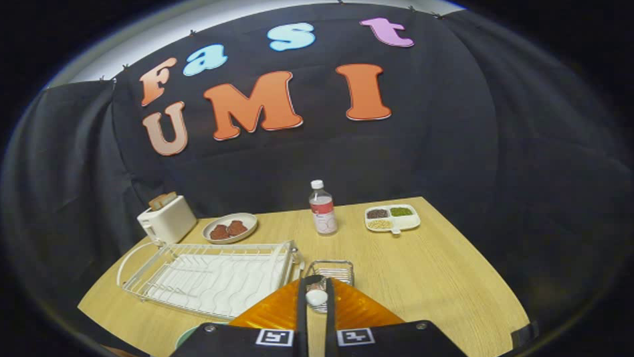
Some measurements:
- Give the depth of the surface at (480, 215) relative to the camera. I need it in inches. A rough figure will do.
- 30 inches.
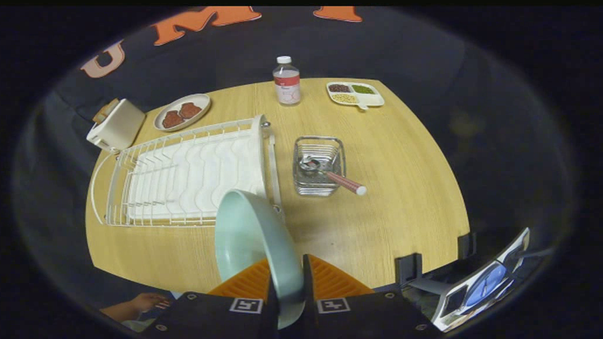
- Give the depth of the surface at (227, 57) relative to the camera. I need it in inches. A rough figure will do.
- 20 inches.
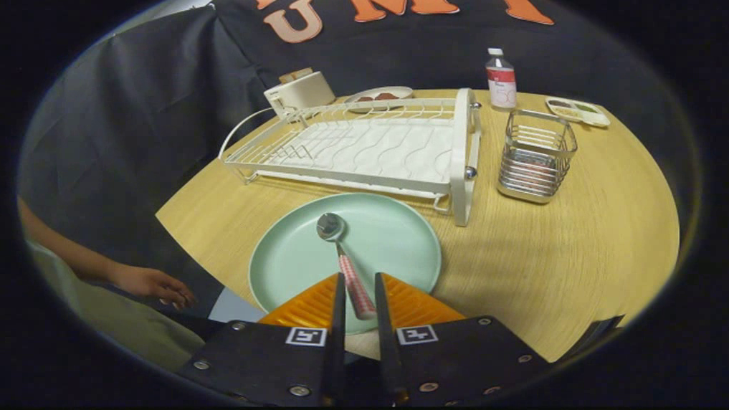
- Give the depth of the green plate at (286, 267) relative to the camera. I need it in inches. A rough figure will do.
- 10 inches.
